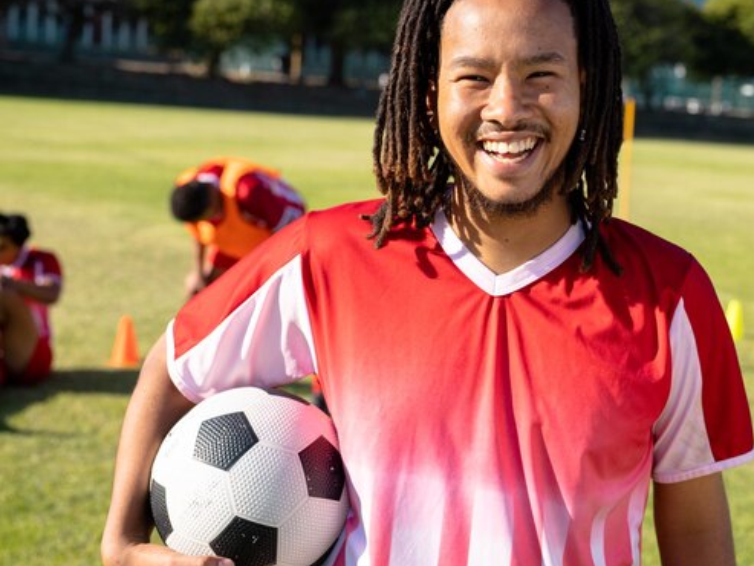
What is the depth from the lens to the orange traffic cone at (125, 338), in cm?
736.3
